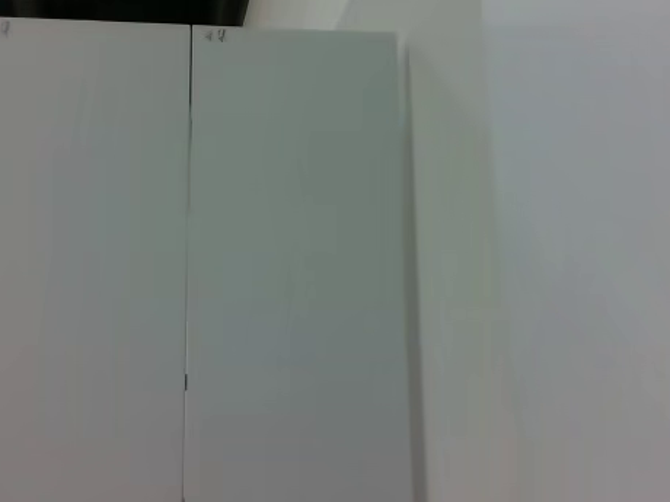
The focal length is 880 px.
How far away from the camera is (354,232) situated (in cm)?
128.9

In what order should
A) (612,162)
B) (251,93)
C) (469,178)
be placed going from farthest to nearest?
(251,93), (469,178), (612,162)

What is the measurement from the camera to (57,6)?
4954 millimetres

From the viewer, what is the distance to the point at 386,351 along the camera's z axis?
49.90 inches

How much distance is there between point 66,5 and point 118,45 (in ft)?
13.032

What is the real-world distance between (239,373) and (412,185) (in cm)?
36.7

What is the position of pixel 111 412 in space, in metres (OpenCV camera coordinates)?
(-0.318, 0.230, 1.263)

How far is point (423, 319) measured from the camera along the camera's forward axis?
1.186 meters

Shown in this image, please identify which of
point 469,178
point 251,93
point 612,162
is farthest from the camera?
point 251,93

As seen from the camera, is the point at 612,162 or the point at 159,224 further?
the point at 159,224

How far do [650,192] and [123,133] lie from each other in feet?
2.772

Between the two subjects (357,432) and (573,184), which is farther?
(357,432)

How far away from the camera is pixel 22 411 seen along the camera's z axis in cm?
125.8

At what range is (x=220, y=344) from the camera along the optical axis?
1.272m

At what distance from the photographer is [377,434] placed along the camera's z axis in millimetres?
1259

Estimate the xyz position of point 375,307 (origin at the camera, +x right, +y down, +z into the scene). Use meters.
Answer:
(0.058, 0.082, 1.275)

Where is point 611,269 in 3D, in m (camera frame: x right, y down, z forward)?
(0.228, 0.015, 0.734)

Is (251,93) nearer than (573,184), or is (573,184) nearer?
(573,184)

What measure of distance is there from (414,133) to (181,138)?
34.9cm

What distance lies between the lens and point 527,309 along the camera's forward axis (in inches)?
34.51

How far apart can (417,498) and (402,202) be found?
41.7cm

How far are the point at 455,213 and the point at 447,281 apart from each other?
0.088m

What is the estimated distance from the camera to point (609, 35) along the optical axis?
0.737 metres
